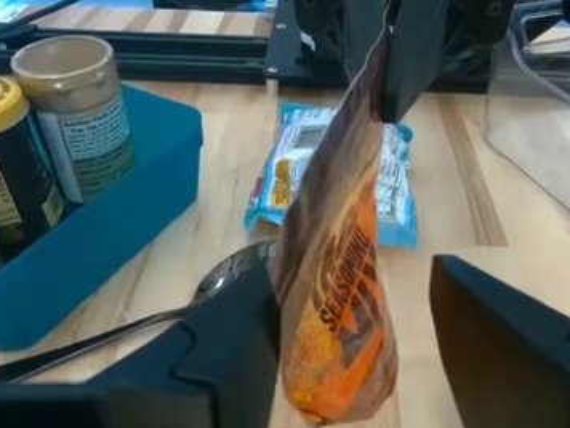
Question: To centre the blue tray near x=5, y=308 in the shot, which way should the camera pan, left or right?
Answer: left

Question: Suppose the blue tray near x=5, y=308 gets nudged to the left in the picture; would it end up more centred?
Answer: no

